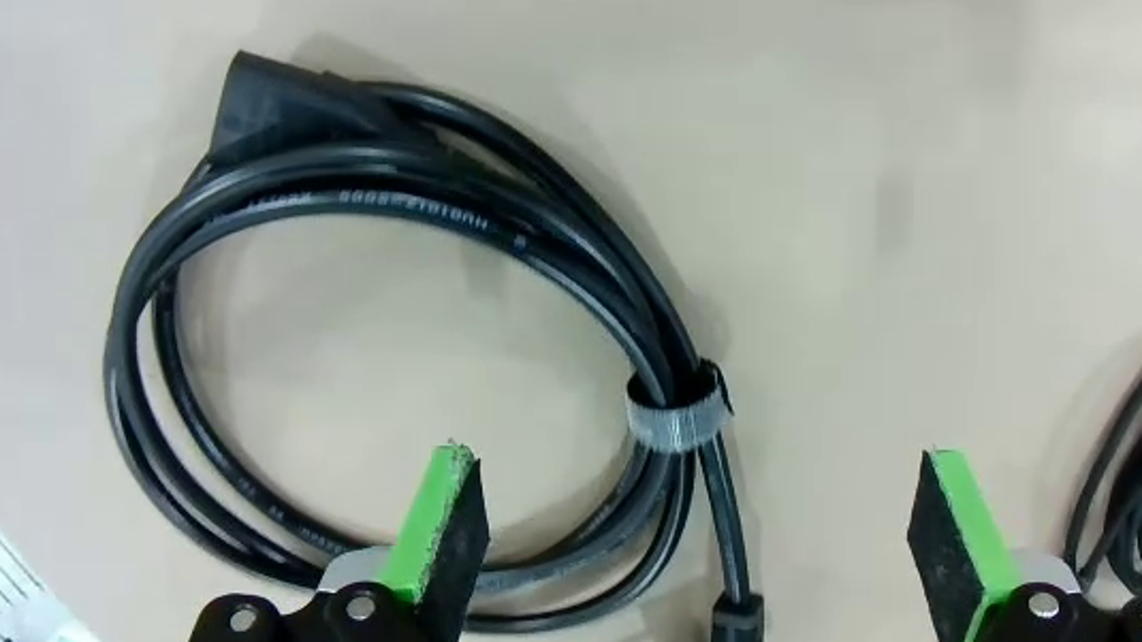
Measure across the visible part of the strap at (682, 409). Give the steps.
True size ≈ 2.3 cm
Endpoints: (627, 418), (729, 403)
Apparent size = √((729 − 627)² + (418 − 403)²) = 103 px
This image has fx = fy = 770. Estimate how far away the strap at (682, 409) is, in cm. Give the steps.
Distance from the camera = focal length × true size ÷ apparent size = 770 × 2.3 ÷ 103 = 17.2 cm
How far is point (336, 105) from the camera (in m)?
0.133
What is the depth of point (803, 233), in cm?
17.4
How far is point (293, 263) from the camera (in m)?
0.165
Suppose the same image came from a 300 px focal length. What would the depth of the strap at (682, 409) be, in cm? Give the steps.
Distance from the camera = focal length × true size ÷ apparent size = 300 × 2.3 ÷ 103 = 6.7 cm
